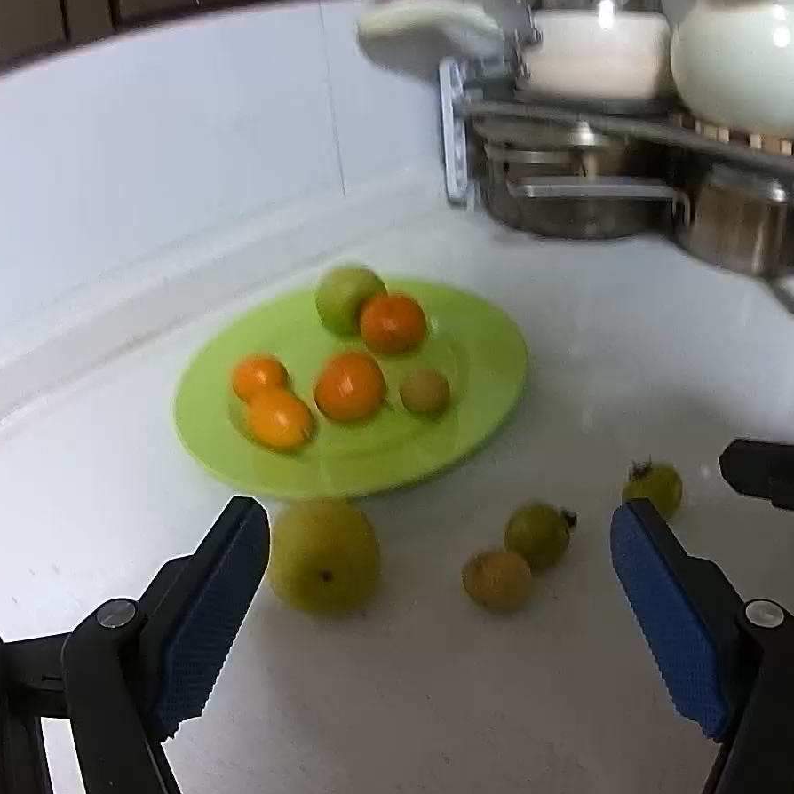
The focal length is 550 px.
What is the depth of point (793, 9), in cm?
27.2
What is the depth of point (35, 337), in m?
0.350
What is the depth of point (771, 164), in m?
0.335
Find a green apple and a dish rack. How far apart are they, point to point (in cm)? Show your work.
Green apple: pixel (345, 289), depth ~ 36.4 cm
Dish rack: pixel (472, 91), depth ~ 52.9 cm
Gap across the image ~ 25.6 cm
Depth gap = 52.9 - 36.4 = 16.5 cm
Total distance = sqrt(gap across the image**2 + depth gap**2) = sqrt(25.6**2 + 16.5**2) = 30.5 cm
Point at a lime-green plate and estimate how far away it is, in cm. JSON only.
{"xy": [472, 345], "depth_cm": 35.6}
